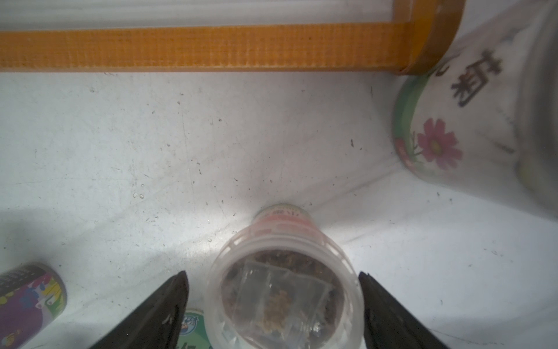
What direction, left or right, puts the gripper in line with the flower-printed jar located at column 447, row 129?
right
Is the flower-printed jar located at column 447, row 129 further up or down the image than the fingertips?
up
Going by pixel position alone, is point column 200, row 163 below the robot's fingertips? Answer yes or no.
no
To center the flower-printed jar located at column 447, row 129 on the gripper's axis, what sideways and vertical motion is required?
0.075 metres to the right / 0.066 metres up
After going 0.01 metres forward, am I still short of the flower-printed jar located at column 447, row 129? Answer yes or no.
yes
